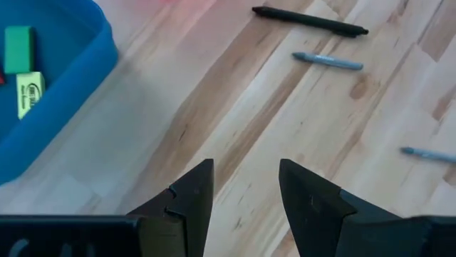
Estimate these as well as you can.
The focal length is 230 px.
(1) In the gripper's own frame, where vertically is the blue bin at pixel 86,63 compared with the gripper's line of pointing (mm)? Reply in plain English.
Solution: Approximately 43 millimetres up.
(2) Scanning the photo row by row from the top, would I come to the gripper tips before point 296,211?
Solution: Yes.
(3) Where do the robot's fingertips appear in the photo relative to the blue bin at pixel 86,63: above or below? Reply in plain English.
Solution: The robot's fingertips appear below the blue bin at pixel 86,63 in the photo.
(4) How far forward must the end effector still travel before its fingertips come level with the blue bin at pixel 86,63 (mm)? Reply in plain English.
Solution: The blue bin at pixel 86,63: 91 millimetres.
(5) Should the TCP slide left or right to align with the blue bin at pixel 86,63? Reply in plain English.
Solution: Hmm, left.
